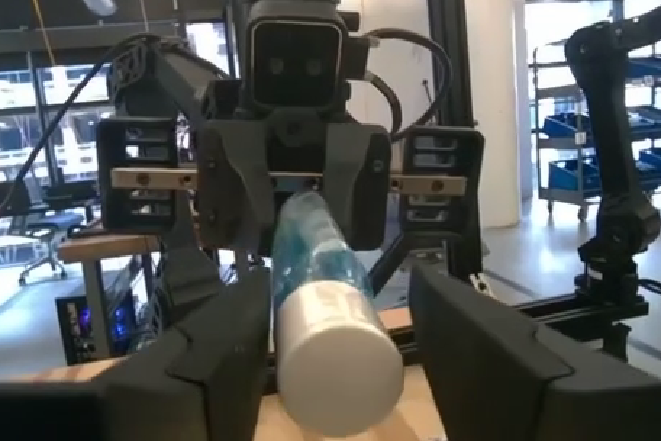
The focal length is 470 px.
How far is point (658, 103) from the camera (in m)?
4.76
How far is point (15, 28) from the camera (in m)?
4.05
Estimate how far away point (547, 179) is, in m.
4.56
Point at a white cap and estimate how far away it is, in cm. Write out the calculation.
Position in the image: (339, 361)
Endpoints: (277, 359), (400, 359)
Size in pixels = 400 - 277 = 123 px
Physical size ≈ 2.2 cm
Distance = focal length * physical size / size in pixels = 470 * 2.2 / 123 = 8.4 cm
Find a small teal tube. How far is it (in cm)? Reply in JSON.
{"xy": [315, 257], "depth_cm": 11.0}
